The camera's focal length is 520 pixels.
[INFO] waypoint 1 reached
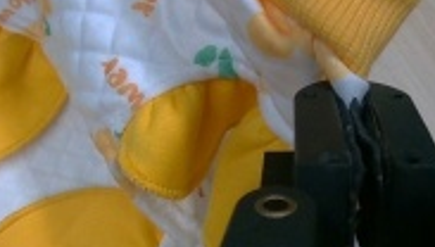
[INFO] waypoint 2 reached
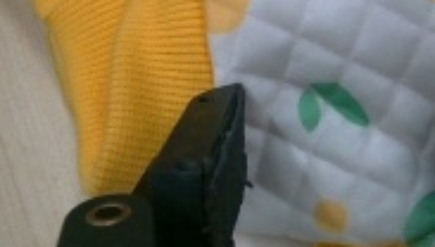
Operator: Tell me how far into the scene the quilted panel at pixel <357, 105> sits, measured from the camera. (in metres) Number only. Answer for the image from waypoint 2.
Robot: 0.090
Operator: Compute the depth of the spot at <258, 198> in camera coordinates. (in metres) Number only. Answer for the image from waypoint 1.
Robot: 0.073
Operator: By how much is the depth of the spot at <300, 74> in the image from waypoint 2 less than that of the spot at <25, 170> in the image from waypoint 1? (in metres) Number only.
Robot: 0.139
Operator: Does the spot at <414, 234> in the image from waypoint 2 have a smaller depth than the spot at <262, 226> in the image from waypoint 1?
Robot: No
